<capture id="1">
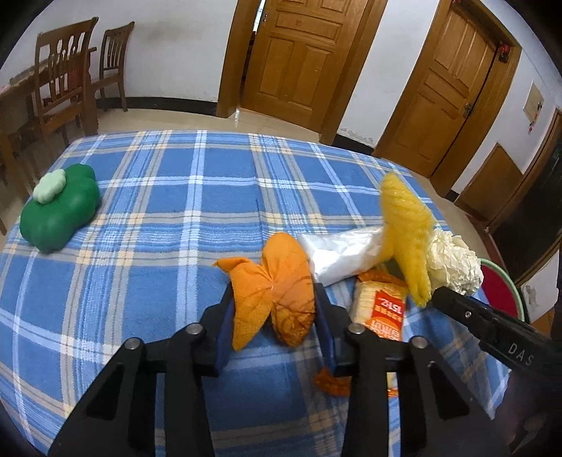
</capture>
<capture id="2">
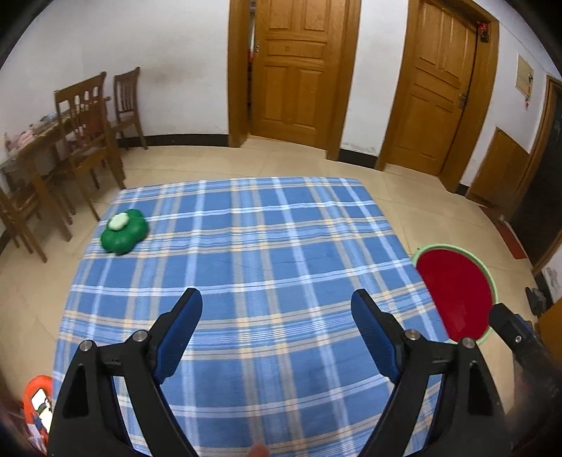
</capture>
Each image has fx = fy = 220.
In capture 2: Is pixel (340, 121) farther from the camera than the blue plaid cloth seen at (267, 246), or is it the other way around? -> pixel (340, 121)
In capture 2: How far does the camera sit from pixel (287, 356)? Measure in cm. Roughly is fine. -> 21
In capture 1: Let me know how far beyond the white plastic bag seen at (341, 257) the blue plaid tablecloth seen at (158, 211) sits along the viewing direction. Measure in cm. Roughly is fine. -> 2
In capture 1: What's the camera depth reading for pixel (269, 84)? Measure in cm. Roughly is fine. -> 158
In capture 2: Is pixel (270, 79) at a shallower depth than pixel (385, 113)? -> nope
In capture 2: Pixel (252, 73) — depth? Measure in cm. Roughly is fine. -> 162
